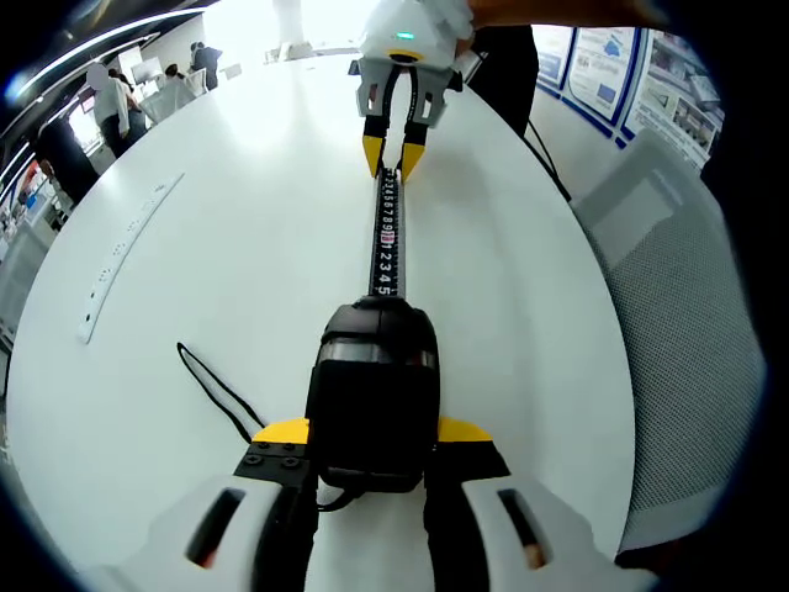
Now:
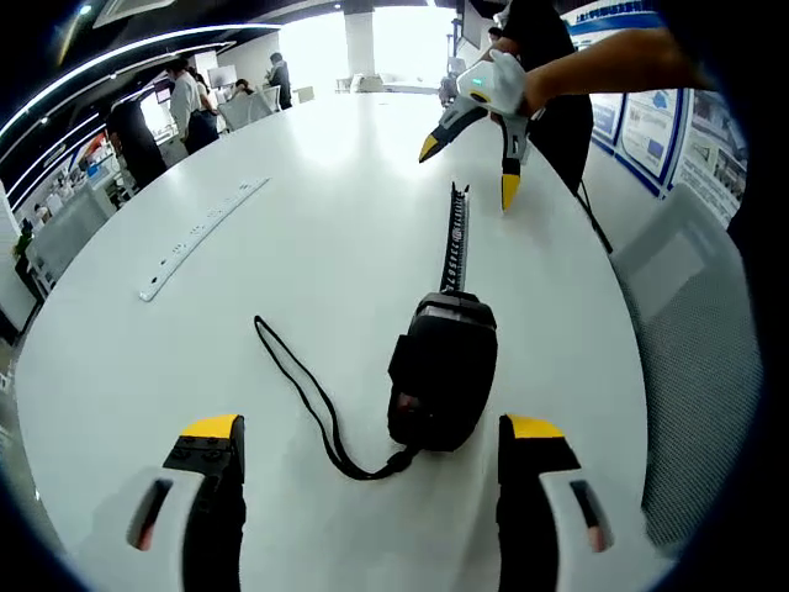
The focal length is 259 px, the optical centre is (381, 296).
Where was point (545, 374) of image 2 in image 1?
[511, 361]
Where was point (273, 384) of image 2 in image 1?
[209, 418]
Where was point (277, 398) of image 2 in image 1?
[218, 434]
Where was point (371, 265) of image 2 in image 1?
[291, 257]
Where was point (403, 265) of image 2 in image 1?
[328, 251]
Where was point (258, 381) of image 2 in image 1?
[196, 417]
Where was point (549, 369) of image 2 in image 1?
[515, 354]
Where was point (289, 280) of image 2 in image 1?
[206, 292]
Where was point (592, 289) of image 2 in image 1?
[556, 248]
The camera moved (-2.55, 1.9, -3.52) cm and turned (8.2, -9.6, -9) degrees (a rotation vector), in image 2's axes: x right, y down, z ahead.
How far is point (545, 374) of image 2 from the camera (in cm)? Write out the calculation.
Match in image 1: (511, 361)
Lens distortion: too large to triangulate
Depth ≈ 16.6 cm
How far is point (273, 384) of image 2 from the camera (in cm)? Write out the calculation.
Match in image 1: (209, 418)
Lens distortion: too large to triangulate
Depth ≈ 17.5 cm
